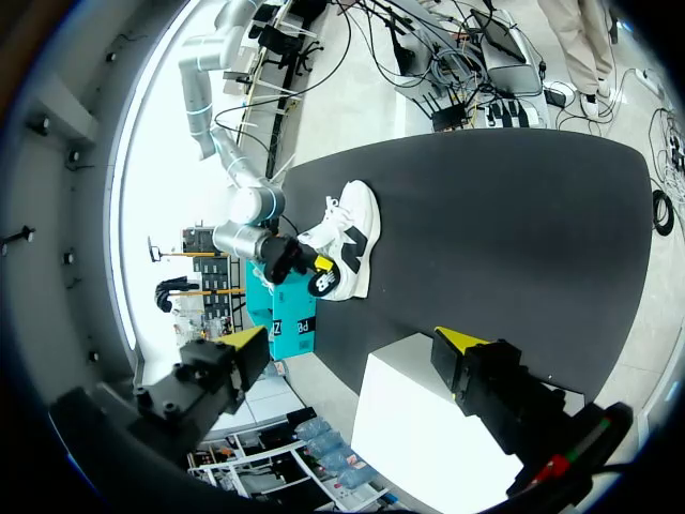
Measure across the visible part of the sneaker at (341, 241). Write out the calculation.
Actual span ≈ 16.0 cm
Edges: (308, 246), (379, 236)
Apparent span = √((379 − 308)² + (246 − 236)²) = 72 px
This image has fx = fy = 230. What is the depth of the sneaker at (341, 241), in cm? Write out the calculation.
Depth = focal length × actual span / apparent span = 230 × 16.0 / 72 = 51.1 cm
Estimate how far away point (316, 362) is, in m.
2.341
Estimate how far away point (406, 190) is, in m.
0.451
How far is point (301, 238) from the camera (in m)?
0.477
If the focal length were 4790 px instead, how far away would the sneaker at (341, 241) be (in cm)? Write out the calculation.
Depth = focal length × actual span / apparent span = 4790 × 16.0 / 72 = 1064.4 cm
